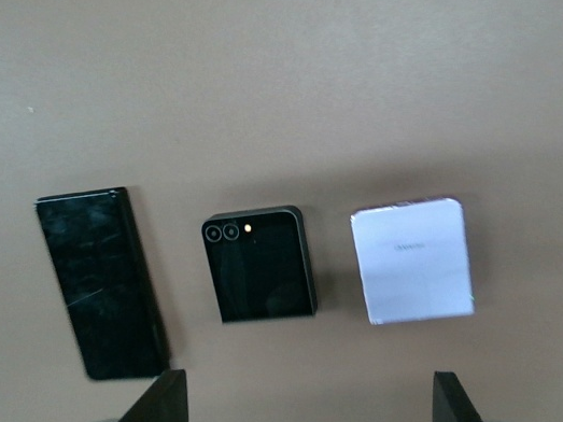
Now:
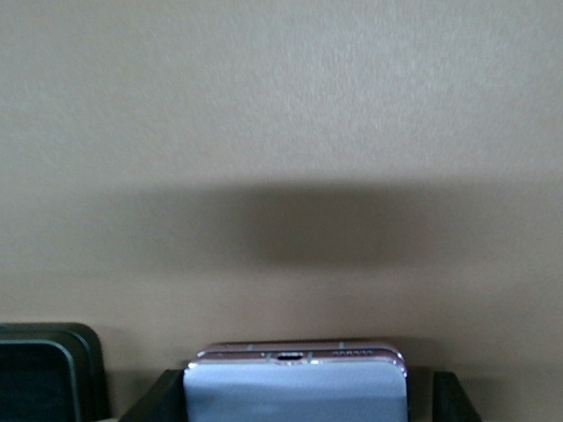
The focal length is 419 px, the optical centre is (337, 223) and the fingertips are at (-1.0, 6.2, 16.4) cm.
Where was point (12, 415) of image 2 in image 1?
[269, 248]
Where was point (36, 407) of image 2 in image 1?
[280, 243]
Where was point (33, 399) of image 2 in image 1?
[279, 240]
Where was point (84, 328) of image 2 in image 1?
[296, 208]
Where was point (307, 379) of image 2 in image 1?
[412, 214]
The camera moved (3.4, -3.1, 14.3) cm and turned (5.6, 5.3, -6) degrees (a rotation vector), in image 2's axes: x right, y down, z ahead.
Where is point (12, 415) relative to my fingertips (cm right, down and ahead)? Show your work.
Same point in image 1: (269, 248)
Lens distortion: small
Corrected for the turn = (269, 248) rotated by (-5.6, -5.3, 6) degrees = (223, 281)
Parallax in x = 223 - 12 = 211 px
Pixels from centre = 223 - 337 = -114 px
Depth = (focal length * move right - pixels from centre * move ahead) / parallax = (419 * 3.4 - (-114) * 14.3) / 211 = (1424.6 - (-1630.2)) / 211 = 3054.8 / 211 = 14.5 cm
Right of the camera: about -11.4 cm
Down from the camera: about 6.7 cm
From the fingertips = (right, down, depth) - fingertips = (-11.4, 6.7, 14.5) - (-1.0, 6.2, 16.4) = (-10.4, 0.5, -1.9) cm
Would the fingertips close on that exact spot? no
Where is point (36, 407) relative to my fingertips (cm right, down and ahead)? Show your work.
Same point in image 1: (280, 243)
Lens distortion: small
Corrected for the turn = (280, 243) rotated by (-5.6, -5.3, 6) degrees = (235, 277)
Parallax in x = 235 - 36 = 199 px
Pixels from centre = 235 - 337 = -102 px
Depth = (focal length * move right - pixels from centre * move ahead) / parallax = (419 * 3.4 - (-102) * 14.3) / 199 = (1424.6 - (-1458.6)) / 199 = 2883.2 / 199 = 14.5 cm
Right of the camera: about -10.6 cm
Down from the camera: about 6.5 cm
From the fingertips = (right, down, depth) - fingertips = (-10.6, 6.5, 14.5) - (-1.0, 6.2, 16.4) = (-9.6, 0.3, -1.9) cm
Would the fingertips close on that exact spot? no
